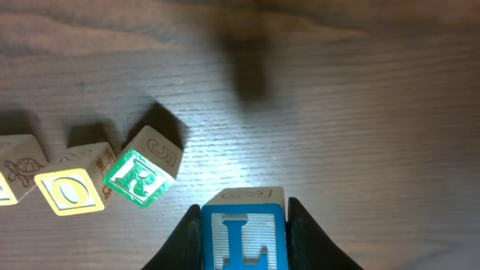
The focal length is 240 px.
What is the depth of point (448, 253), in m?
0.215
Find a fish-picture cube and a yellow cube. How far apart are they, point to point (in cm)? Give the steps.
Fish-picture cube: pixel (140, 177), depth ≈ 13.2 cm
Yellow cube: pixel (76, 192), depth ≈ 13.5 cm
Gap in the image plane ≈ 3.9 cm
Depth gap = 13.5 - 13.2 = 0.3 cm
Distance = sqrt(gap in the image plane^2 + depth gap^2) = sqrt(3.9^2 + 0.3^2) = 3.9 cm
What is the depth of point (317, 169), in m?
0.171
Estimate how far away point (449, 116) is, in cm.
15.7
